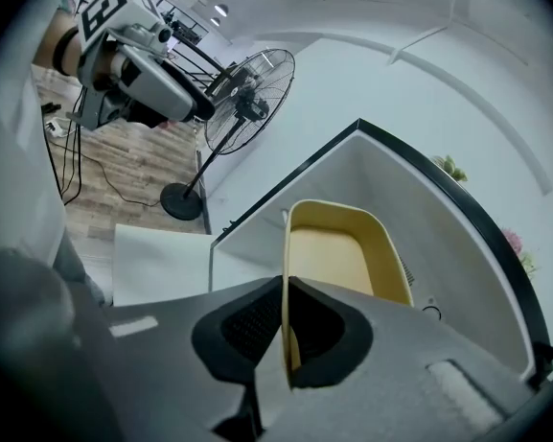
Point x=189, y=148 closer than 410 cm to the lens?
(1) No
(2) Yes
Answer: 2
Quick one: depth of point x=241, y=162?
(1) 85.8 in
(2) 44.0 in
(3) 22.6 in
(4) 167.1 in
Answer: 2
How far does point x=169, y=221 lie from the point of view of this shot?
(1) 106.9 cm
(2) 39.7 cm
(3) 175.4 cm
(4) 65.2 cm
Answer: 1
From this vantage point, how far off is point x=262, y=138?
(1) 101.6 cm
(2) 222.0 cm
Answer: 1
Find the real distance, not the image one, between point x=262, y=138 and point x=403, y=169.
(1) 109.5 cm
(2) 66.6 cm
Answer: 1
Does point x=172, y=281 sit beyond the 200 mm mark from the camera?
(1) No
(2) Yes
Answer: 2
